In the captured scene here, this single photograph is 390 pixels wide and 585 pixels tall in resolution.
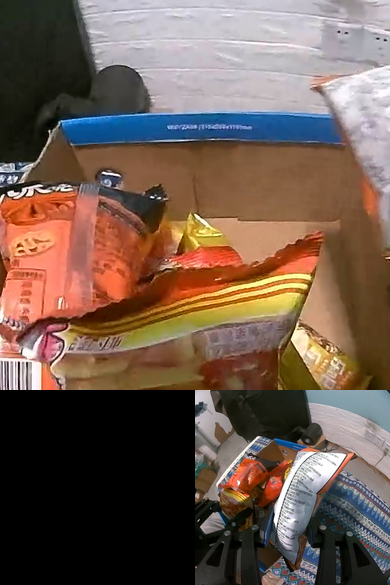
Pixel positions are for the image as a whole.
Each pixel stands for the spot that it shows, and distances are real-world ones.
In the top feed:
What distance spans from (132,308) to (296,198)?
25.2 cm

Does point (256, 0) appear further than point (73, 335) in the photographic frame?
Yes

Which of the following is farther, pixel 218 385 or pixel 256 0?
pixel 256 0

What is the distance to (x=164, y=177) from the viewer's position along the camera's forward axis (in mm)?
314

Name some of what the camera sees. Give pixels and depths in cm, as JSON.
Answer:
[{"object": "cardboard box", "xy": [248, 183], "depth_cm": 31.0}]

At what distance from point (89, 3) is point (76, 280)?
0.79 m

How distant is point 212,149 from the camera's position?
0.29 metres

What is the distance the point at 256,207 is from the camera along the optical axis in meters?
0.33

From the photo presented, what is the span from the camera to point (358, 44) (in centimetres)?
74.8

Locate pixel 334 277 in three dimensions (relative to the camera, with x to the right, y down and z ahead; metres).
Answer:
(0.109, 0.060, 0.296)

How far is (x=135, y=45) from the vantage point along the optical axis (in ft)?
2.72

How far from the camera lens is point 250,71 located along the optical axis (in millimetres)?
844

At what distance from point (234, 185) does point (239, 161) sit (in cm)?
2.5

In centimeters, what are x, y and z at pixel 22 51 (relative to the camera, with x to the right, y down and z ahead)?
(-27.6, -25.1, 60.2)

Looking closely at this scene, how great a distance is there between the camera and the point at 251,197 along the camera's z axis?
12.64 inches

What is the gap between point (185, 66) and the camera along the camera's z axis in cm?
85.7

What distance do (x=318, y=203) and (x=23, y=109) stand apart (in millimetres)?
527

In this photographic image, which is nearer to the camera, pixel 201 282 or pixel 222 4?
pixel 201 282
